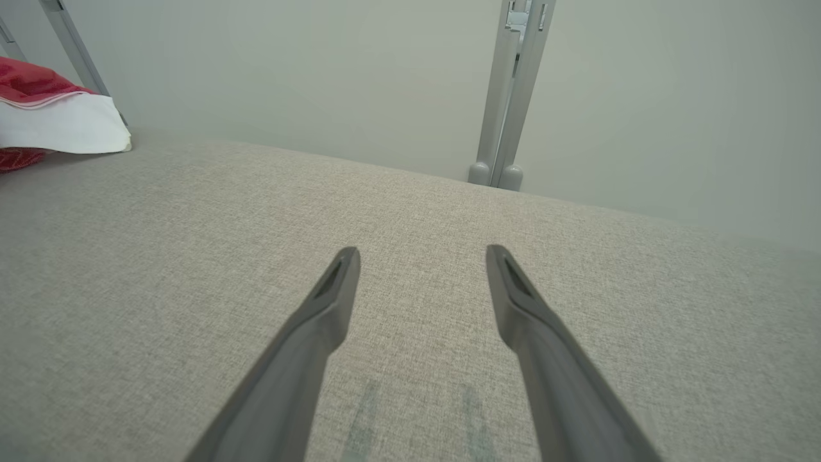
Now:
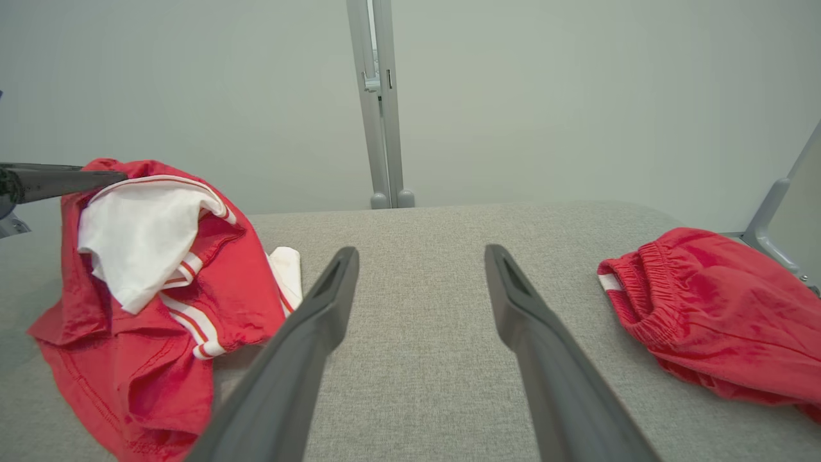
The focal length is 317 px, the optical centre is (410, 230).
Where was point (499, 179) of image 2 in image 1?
[643, 181]
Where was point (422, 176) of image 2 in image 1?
[542, 153]
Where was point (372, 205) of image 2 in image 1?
[470, 176]
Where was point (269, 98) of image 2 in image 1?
[384, 19]
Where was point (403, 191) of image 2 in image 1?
[511, 167]
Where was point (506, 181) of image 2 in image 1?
[651, 184]
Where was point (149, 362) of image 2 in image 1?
moved
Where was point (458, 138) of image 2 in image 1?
[608, 115]
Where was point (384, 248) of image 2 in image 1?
[519, 256]
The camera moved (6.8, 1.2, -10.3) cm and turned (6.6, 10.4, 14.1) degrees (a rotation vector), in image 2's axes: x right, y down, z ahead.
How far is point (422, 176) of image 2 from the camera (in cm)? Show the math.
In image 1: (542, 153)
Lens distortion: small
Corrected for the turn = (542, 153) rotated by (-6.6, -10.4, -14.1) degrees = (460, 173)
Shift in x = 460 - 422 = 38 px
Pixels from centre = 460 - 410 = 50 px
Depth = (focal length · move right - pixels from centre · move ahead) / shift = (317 · 6.8 - 50 · (-10.3)) / 38 = (2155.6 - (-515)) / 38 = 2670.6 / 38 = 70.3 cm
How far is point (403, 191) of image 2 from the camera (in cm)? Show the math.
In image 1: (511, 167)
Lens distortion: small
Corrected for the turn = (511, 167) rotated by (-6.6, -10.4, -14.1) degrees = (437, 191)
Shift in x = 437 - 403 = 34 px
Pixels from centre = 437 - 410 = 27 px
Depth = (focal length · move right - pixels from centre · move ahead) / shift = (317 · 6.8 - 27 · (-10.3)) / 34 = (2155.6 - (-278.1)) / 34 = 2433.7 / 34 = 71.6 cm
